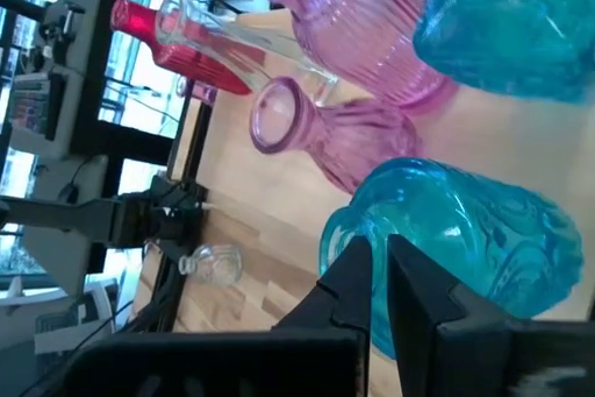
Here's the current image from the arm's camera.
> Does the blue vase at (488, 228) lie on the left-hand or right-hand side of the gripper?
Right.
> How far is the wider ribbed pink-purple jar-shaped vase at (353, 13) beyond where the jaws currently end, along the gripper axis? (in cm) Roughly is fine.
10 cm.
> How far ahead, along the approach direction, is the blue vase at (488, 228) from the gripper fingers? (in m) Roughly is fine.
0.02 m.
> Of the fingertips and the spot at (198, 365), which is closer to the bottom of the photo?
The spot at (198, 365).
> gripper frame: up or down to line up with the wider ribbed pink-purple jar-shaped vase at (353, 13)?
Up.
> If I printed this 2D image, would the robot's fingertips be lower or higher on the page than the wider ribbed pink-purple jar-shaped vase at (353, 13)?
Lower.
